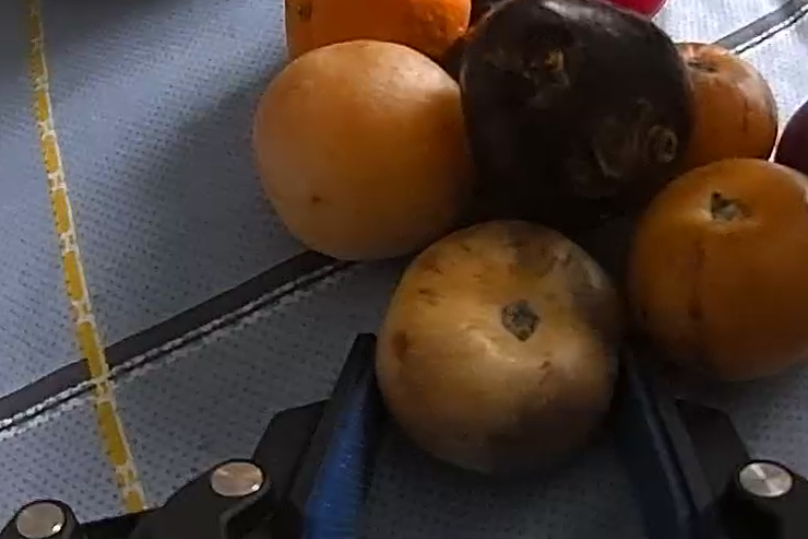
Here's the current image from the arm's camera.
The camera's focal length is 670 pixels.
Operator: Suppose the tan fruit located at <359, 131> is dragged straight away from the round brown russet fruit located at <506, 324>. Which way does it move in the camera's view, left or right?
Robot: left
Operator: Turned a quarter turn clockwise, would the tan fruit located at <359, 131> sit above the round brown russet fruit located at <506, 324> in the picture?
Robot: yes
